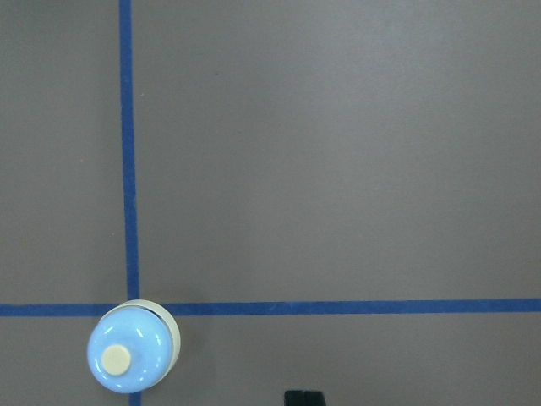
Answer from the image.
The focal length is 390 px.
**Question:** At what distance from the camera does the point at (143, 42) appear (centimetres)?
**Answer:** about 31.5 centimetres

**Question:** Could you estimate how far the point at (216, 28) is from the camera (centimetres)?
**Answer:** about 31.2 centimetres

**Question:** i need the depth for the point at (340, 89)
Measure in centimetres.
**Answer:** about 30.4 centimetres

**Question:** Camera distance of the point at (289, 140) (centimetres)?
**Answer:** about 30.5 centimetres

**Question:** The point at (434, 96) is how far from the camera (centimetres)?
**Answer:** about 29.9 centimetres

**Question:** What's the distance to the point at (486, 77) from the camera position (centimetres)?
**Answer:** about 29.7 centimetres

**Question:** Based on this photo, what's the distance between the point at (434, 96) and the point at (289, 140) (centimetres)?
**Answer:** about 11.6 centimetres

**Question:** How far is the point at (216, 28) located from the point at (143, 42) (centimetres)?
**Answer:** about 6.1 centimetres

